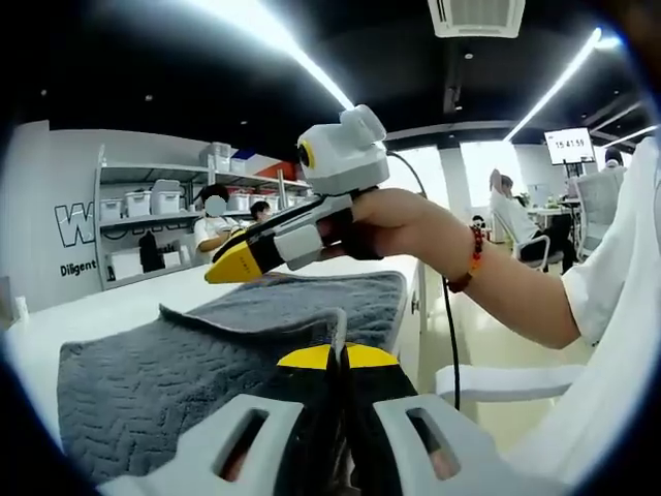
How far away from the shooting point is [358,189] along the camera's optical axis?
17.7cm

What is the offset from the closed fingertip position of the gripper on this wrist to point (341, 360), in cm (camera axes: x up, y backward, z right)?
(-0.6, 2.6, 0.6)

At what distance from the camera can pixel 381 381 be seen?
0.070 metres

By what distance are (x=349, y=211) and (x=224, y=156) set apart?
3095mm

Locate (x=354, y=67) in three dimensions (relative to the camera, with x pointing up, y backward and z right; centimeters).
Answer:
(232.2, -211.5, 26.8)

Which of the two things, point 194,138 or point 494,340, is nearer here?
point 494,340

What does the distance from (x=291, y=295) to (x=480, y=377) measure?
0.322m

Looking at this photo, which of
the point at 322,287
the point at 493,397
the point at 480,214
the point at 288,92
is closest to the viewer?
the point at 493,397

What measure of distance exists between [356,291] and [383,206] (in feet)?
0.598

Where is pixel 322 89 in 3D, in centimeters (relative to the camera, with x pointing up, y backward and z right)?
(221.0, -248.4, -15.8)

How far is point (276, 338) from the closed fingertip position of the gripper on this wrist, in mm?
88

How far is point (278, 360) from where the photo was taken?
6.16 inches

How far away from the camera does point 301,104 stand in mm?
2785

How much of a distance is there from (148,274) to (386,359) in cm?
242.7

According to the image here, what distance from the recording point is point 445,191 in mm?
4920

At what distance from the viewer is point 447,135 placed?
4.421 m

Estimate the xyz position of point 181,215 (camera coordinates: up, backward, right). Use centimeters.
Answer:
(34.4, -193.7, -166.0)

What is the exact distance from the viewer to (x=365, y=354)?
9.4 centimetres

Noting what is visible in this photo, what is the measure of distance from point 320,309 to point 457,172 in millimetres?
5914

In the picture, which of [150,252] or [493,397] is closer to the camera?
[493,397]

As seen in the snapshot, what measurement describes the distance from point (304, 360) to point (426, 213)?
160 mm

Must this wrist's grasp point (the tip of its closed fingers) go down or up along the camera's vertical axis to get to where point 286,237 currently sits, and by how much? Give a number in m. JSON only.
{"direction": "up", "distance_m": 0.058}

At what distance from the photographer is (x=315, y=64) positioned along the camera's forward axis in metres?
1.645

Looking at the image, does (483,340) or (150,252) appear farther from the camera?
(150,252)

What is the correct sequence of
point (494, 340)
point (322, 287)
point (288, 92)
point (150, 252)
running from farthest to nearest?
point (288, 92) > point (150, 252) > point (494, 340) > point (322, 287)

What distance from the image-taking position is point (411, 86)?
2583 millimetres

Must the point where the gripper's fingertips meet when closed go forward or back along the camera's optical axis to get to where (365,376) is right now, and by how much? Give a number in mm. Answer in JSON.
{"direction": "back", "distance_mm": 49}
